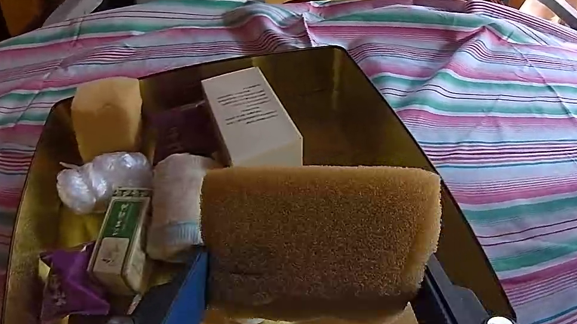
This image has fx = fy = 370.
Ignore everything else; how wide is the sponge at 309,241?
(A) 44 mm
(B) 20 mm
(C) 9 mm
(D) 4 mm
(A)
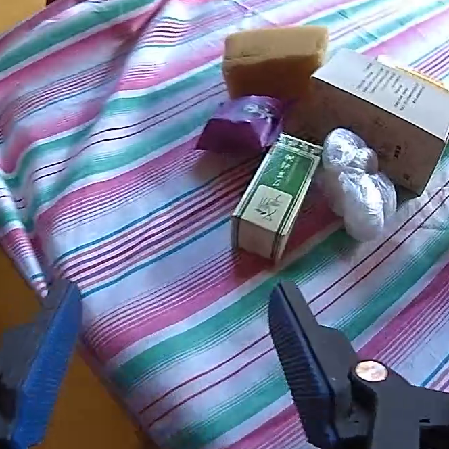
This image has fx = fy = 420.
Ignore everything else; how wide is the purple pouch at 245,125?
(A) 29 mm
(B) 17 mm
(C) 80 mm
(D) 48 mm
(D)
